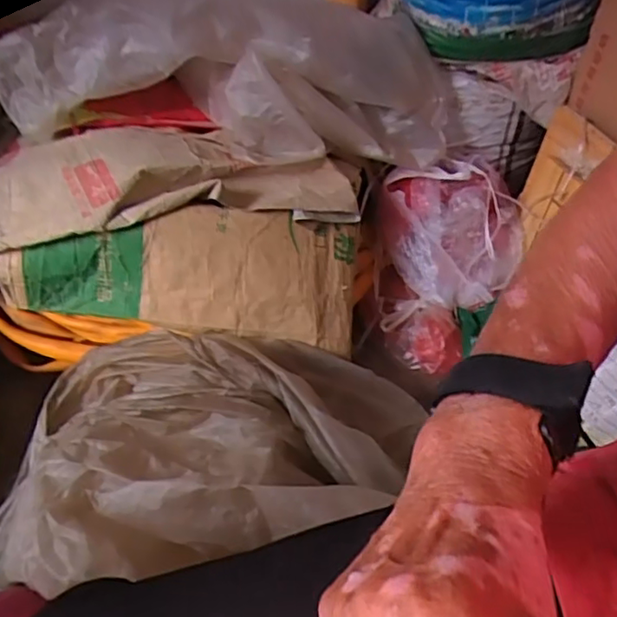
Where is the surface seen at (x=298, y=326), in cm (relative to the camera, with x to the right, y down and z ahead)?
(-1.5, 2.6, 89.8)

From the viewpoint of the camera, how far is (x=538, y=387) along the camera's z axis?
0.249 meters

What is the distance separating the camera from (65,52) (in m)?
0.872

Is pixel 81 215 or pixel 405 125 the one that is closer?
pixel 81 215

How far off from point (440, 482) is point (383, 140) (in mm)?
807

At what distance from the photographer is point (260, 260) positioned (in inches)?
34.46

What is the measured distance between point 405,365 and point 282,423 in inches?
12.54

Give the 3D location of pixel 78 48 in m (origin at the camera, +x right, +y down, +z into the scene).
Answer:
(-0.332, -0.376, 0.865)

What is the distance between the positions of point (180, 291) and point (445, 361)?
1.416 feet

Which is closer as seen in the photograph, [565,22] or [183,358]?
[183,358]

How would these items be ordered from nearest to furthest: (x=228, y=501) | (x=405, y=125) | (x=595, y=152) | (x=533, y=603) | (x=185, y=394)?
(x=533, y=603), (x=228, y=501), (x=185, y=394), (x=595, y=152), (x=405, y=125)

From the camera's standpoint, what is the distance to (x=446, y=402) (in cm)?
27.3

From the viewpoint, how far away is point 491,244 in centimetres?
100.0

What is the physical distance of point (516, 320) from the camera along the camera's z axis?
0.936 feet

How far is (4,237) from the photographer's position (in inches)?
32.78

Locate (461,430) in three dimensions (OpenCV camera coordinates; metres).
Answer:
(0.064, 0.051, 0.255)

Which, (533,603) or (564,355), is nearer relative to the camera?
(533,603)

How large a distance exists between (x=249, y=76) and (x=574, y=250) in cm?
69.3

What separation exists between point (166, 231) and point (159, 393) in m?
0.231

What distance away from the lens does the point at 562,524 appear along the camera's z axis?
319mm

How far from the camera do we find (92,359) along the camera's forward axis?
0.863 metres

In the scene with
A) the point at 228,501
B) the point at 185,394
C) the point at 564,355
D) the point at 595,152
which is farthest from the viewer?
the point at 595,152

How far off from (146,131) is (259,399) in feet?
1.555
